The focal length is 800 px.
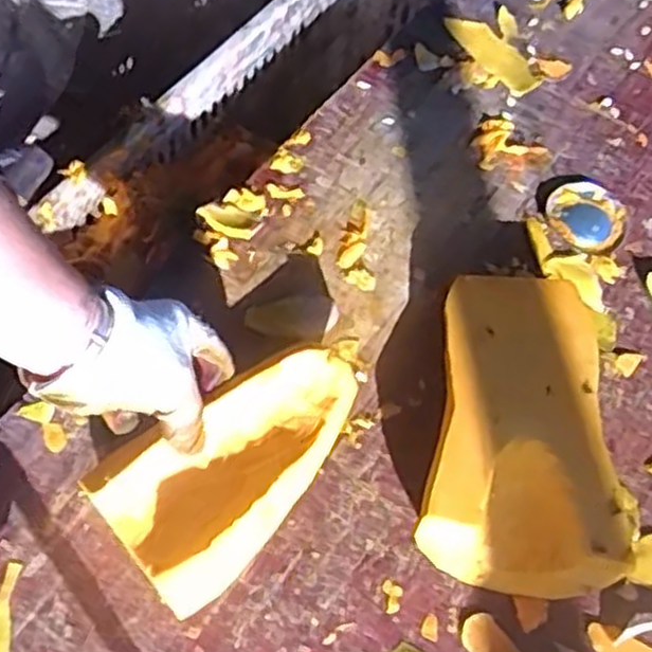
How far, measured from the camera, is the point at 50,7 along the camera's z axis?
1216 millimetres

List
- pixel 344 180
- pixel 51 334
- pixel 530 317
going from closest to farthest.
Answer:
1. pixel 51 334
2. pixel 530 317
3. pixel 344 180

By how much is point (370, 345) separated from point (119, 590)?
234 millimetres

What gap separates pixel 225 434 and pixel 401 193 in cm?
25.8

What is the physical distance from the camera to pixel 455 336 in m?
0.53

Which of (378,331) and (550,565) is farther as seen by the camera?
(378,331)

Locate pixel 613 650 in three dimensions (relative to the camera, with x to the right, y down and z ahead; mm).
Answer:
(175, 198, 489)

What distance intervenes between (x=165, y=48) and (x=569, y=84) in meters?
0.68

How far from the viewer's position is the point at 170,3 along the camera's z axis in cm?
128.1

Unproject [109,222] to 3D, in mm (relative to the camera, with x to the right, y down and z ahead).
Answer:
(-201, -96, 734)

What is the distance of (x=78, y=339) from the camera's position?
1.333ft

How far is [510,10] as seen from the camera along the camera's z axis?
0.76 metres

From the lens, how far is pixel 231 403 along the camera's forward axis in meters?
0.50

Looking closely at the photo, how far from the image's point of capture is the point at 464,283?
545mm

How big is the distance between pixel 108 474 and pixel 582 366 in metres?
0.30

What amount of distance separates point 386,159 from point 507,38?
189 millimetres

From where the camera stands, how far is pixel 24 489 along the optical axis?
0.50 m

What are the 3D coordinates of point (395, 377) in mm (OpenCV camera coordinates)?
(49, 36, 561)

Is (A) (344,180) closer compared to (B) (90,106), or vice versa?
(A) (344,180)

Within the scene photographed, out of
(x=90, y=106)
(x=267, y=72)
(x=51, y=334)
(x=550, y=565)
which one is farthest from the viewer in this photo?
(x=90, y=106)

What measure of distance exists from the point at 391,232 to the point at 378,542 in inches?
9.44

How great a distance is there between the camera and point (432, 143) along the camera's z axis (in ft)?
2.19

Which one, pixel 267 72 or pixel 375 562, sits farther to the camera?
pixel 267 72
